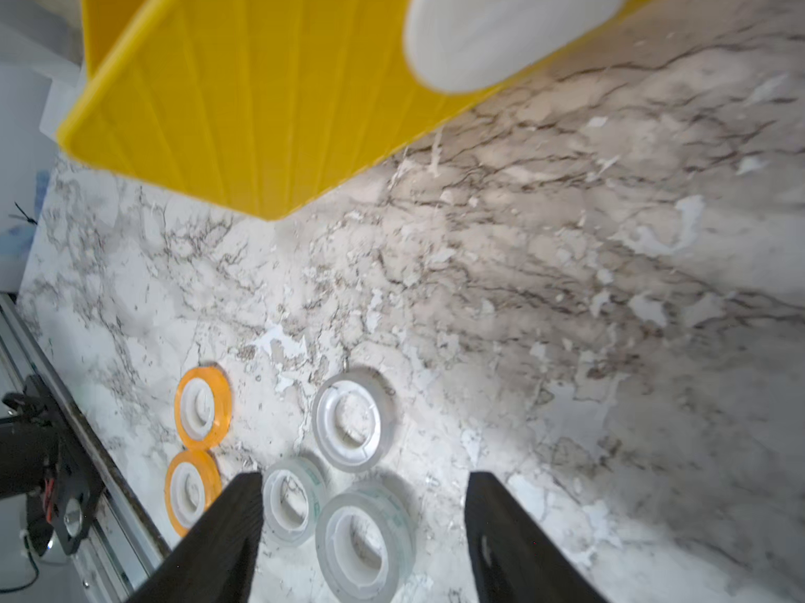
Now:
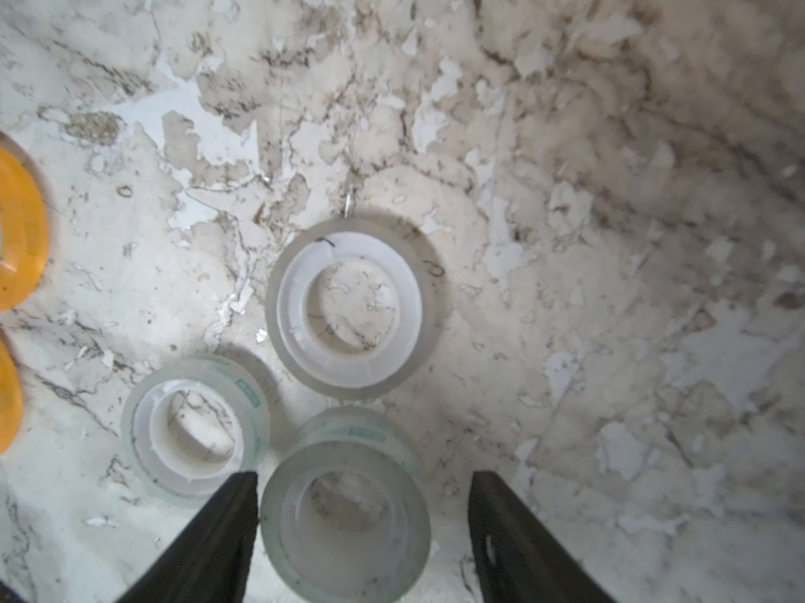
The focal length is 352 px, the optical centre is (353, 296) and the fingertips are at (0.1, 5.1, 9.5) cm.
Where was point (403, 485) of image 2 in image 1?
[383, 524]
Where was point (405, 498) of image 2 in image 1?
[385, 533]
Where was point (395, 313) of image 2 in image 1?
[371, 419]
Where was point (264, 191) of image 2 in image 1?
[310, 366]
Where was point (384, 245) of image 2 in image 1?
[356, 384]
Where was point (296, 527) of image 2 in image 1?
[335, 554]
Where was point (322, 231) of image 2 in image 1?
[332, 381]
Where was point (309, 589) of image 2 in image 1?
[343, 595]
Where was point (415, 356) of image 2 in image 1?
[383, 441]
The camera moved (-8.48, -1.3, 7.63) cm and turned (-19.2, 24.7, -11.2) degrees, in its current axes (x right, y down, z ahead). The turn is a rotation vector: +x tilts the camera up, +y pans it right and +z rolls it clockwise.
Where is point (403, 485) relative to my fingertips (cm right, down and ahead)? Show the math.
Match in image 1: (383, 524)
Lens distortion: small
With the camera's turn undone = (383, 524) rotated by (19.2, -24.7, 11.2) degrees = (200, 379)
Parallax in x = 200 − 403 = -203 px
Pixels from centre = 200 − 353 = -153 px
Depth = (focal length × move right − pixels from centre × move ahead) / parallax = (352 × (-8.48) − (-153) × 7.63) / (-203) = (-2984.96 − (-1167.39)) / (-203) = -1817.57 / (-203) = 9.0 cm
Right of the camera ≈ 1.3 cm
Down from the camera ≈ 4.5 cm
Offset = (right, down, depth) − fingertips = (1.3, 4.5, 9.0) − (0.1, 5.1, 9.5) = (1.2, -0.6, -0.5) cm
Would closing now pinch that exact spot? yes
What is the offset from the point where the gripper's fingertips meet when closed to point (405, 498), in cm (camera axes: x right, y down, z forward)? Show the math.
Match in image 1: (385, 533)
Lens distortion: small
With the camera's turn undone = (385, 533) rotated by (19.2, -24.7, 11.2) degrees = (201, 386)
Parallax in x = 201 − 405 = -204 px
Pixels from centre = 201 − 353 = -152 px
Depth = (focal length × move right − pixels from centre × move ahead) / parallax = (352 × (-8.48) − (-152) × 7.63) / (-204) = (-2984.96 − (-1159.76)) / (-204) = -1825.2 / (-204) = 8.9 cm
Right of the camera ≈ 1.3 cm
Down from the camera ≈ 4.8 cm
Offset = (right, down, depth) − fingertips = (1.3, 4.8, 8.9) − (0.1, 5.1, 9.5) = (1.2, -0.3, -0.6) cm
Would closing now pinch that exact spot? yes
